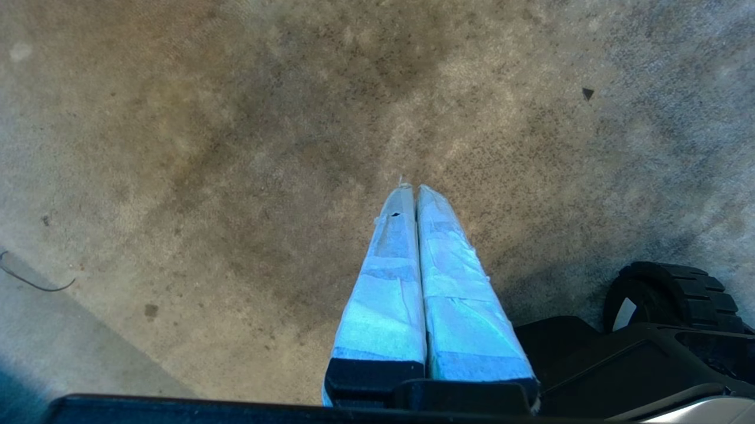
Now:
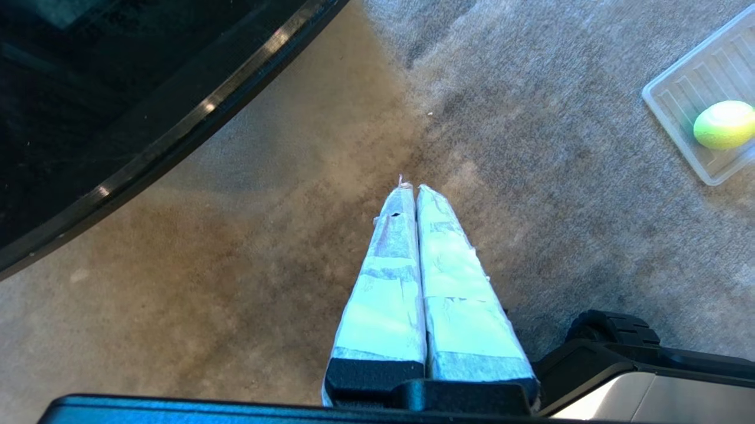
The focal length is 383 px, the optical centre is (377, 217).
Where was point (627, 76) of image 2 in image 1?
out of view
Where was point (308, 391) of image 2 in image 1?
[330, 200]
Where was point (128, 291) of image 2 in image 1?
[90, 73]
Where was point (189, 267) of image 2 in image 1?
[161, 36]
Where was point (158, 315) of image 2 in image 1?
[135, 106]
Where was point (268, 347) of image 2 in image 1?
[277, 145]
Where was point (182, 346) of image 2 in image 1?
[172, 146]
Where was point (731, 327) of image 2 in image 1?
out of view
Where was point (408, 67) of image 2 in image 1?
out of view
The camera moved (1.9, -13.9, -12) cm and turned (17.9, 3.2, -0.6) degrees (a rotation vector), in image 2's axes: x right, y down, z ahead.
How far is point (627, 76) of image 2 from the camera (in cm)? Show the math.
Same point in image 1: out of view, so can't triangulate
Estimated depth ~ 56.0 cm
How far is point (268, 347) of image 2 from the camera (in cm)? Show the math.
Same point in image 1: (277, 145)
Lens distortion: small
Corrected for the turn = (277, 145) rotated by (-17.9, -3.2, 0.6) degrees = (255, 264)
Parallax in y = 264 - 347 = -83 px
Pixels from centre = 264 - 217 = 47 px
Depth = (focal length * move down - pixels from centre * move ahead) / parallax = (383 * (-13.9) - 47 * (-12)) / (-83) = (-5323.7 - (-564)) / (-83) = -4759.7 / (-83) = 57.3 cm
